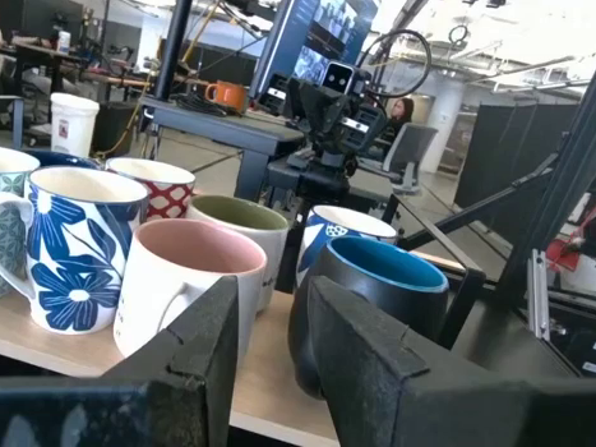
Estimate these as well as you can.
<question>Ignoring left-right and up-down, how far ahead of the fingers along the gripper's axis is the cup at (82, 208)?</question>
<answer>146 millimeters.</answer>
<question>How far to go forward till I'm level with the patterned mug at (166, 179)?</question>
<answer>257 millimeters.</answer>
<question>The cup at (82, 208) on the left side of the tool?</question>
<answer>Yes.</answer>
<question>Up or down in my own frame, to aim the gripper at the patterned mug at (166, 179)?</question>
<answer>Down.</answer>
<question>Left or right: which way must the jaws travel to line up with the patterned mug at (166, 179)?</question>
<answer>Left.</answer>
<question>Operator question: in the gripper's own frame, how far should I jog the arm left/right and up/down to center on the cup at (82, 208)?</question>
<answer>Left 106 millimeters; down 25 millimeters.</answer>
